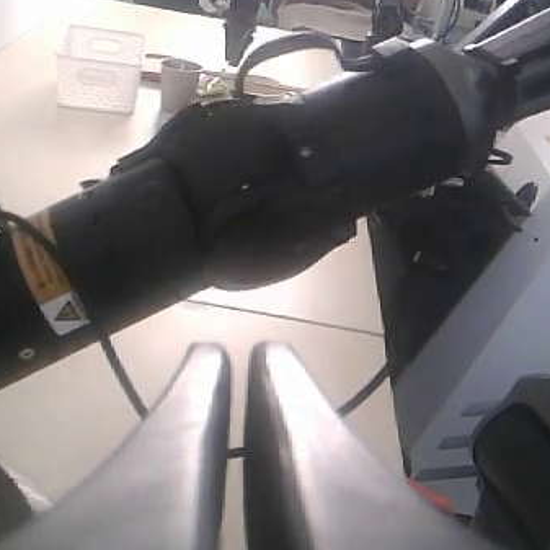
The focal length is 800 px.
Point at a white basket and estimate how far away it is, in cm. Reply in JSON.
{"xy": [98, 62], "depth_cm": 122.0}
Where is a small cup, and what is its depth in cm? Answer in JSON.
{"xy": [178, 84], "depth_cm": 127.5}
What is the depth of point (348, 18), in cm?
212.5
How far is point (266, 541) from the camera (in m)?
0.092
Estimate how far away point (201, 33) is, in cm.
171.1
